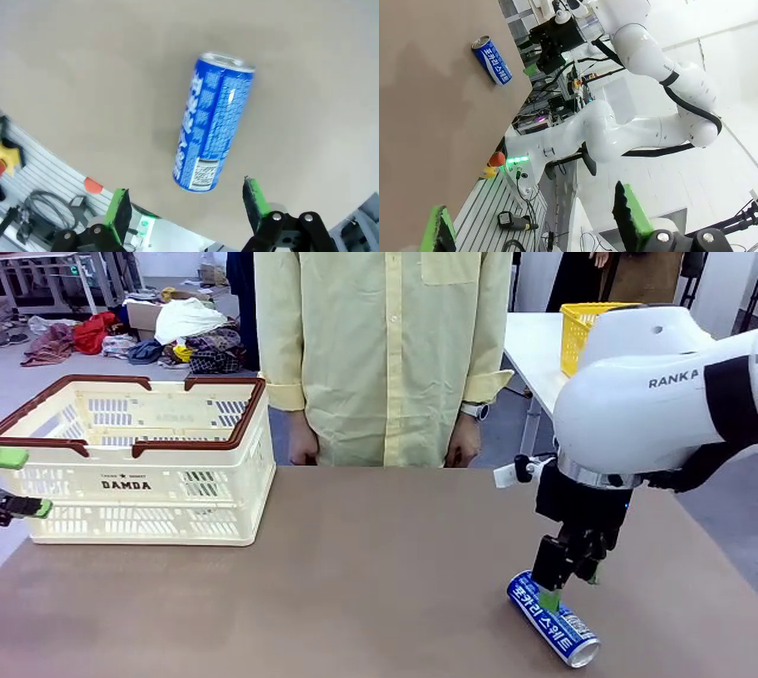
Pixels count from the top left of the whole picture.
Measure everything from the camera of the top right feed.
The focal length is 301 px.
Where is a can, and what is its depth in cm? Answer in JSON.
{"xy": [492, 60], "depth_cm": 74.8}
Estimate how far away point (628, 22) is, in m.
0.679
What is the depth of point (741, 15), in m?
3.701
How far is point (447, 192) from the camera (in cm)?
48.5
